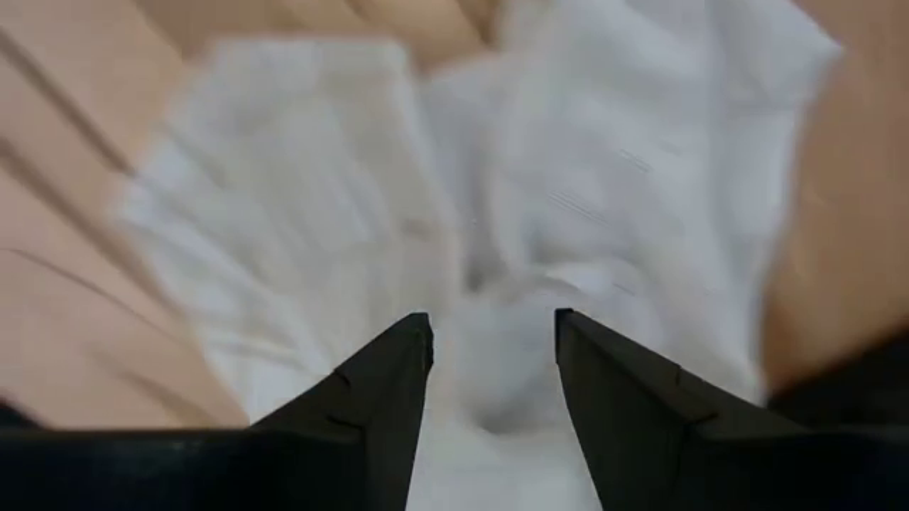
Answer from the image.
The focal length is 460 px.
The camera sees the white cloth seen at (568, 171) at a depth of 162 mm.
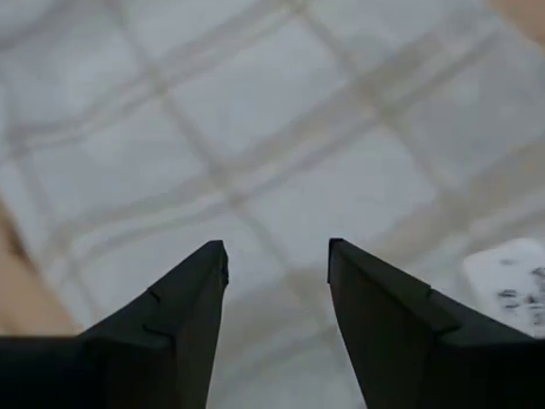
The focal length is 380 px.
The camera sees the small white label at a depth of 171 mm.
